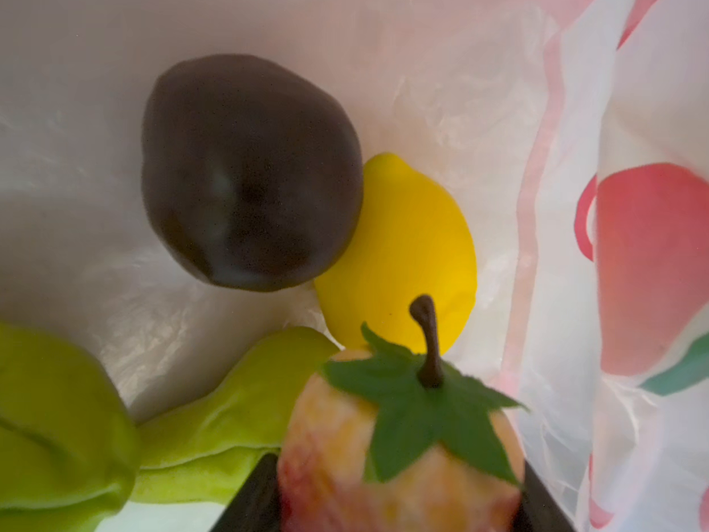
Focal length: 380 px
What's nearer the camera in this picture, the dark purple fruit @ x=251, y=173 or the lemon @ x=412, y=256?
the dark purple fruit
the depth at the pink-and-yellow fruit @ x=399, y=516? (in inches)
~2.7 inches
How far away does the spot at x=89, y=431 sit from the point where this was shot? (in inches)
~3.8 inches
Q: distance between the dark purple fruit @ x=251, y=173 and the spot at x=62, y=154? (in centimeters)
~5.5 centimeters
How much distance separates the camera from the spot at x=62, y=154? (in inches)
~4.2 inches
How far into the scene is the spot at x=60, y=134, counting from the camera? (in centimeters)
~10.4 centimeters
